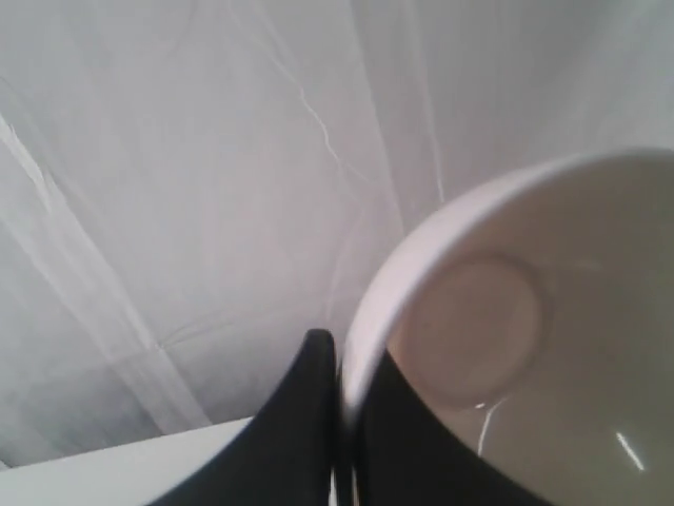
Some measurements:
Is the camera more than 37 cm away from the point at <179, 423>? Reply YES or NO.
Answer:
YES
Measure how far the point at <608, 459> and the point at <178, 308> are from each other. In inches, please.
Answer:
It comes to 17.1 in.
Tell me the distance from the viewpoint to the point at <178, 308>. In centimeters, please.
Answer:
Approximately 51.5 cm.
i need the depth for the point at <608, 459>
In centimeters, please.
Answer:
Roughly 15.1 cm.
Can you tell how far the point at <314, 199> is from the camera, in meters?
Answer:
The camera is 0.461 m from the point at <314, 199>.
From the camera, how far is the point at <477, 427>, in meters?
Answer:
0.157 m or so.
